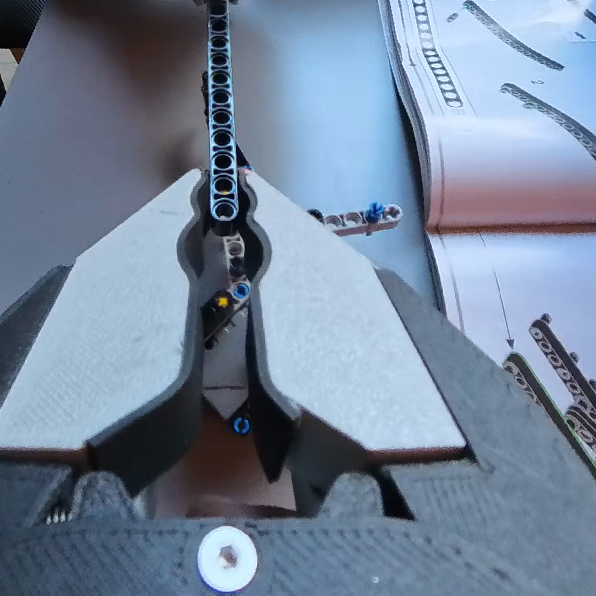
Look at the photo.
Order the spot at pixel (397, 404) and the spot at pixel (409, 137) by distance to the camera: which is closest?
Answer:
The spot at pixel (397, 404).
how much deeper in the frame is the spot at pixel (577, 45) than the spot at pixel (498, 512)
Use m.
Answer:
0.201 m.
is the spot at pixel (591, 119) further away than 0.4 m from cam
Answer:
No.
